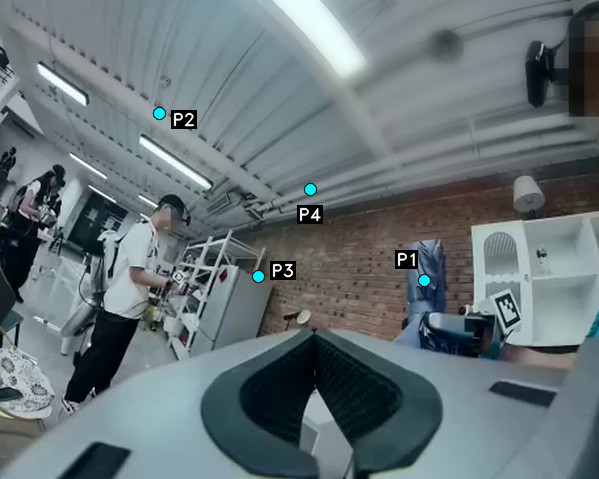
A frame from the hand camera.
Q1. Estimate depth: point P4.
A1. approx. 2.20 m

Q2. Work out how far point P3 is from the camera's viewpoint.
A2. approx. 2.93 m

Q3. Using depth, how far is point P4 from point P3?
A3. approx. 1.53 m

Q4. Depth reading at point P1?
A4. approx. 0.26 m

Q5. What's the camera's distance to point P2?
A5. approx. 2.03 m

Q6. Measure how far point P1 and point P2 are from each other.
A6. approx. 3.18 m

